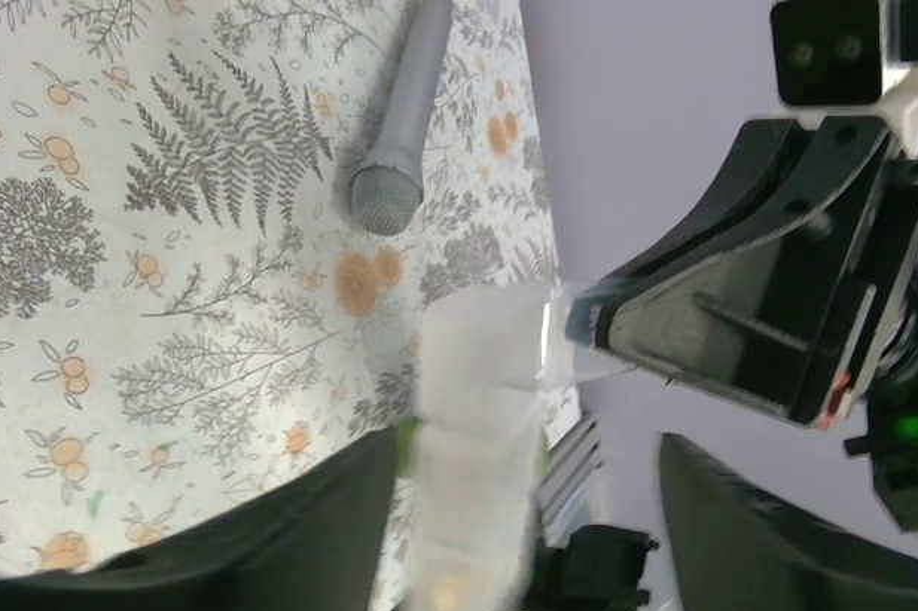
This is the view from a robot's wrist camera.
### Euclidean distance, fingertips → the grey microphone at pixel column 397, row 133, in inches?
It's 14.4 inches.

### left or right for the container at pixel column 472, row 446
My answer: left.

